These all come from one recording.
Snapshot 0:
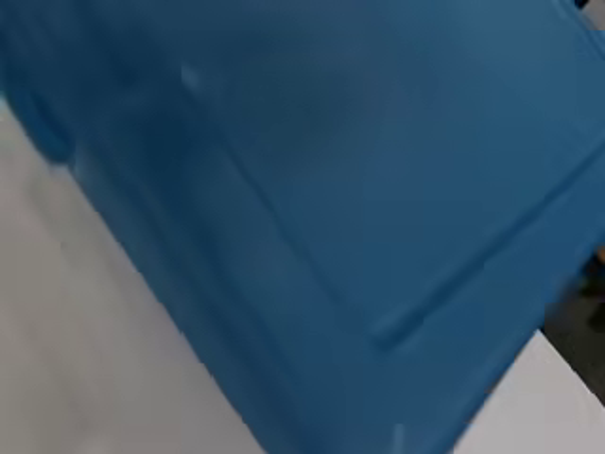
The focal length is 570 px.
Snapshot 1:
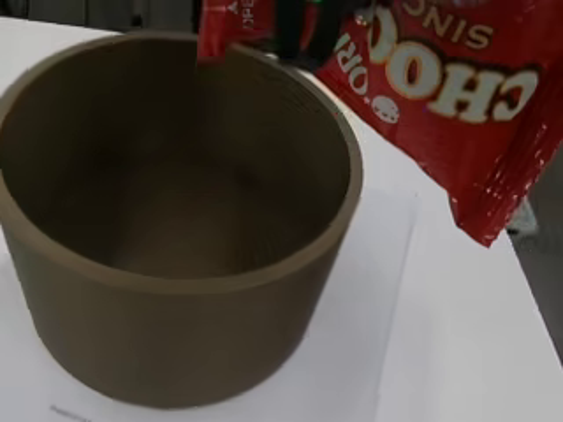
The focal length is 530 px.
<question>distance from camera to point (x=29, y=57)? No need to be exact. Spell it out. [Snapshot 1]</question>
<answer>fifty-seven centimetres</answer>
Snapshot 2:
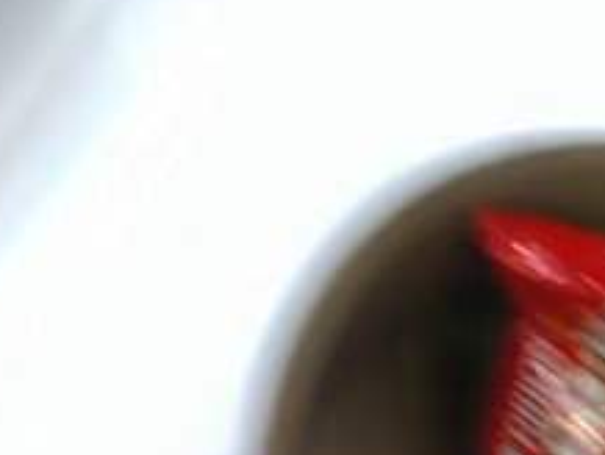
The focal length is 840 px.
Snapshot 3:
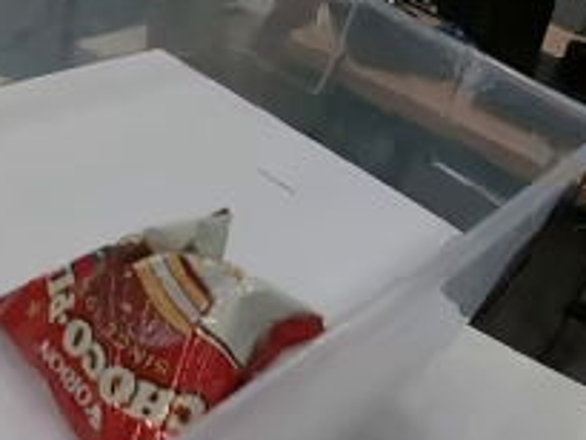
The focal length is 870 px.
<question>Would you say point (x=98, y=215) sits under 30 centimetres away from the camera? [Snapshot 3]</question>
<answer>no</answer>
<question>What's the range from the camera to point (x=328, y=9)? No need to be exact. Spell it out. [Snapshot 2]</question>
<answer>forty-seven centimetres</answer>
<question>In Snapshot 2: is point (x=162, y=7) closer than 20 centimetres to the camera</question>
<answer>no</answer>
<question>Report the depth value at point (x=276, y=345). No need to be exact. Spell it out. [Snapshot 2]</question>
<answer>thirty-eight centimetres</answer>
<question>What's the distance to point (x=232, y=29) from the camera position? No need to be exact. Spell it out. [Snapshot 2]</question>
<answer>forty-six centimetres</answer>
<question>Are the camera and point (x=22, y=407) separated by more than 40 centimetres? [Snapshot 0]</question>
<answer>no</answer>
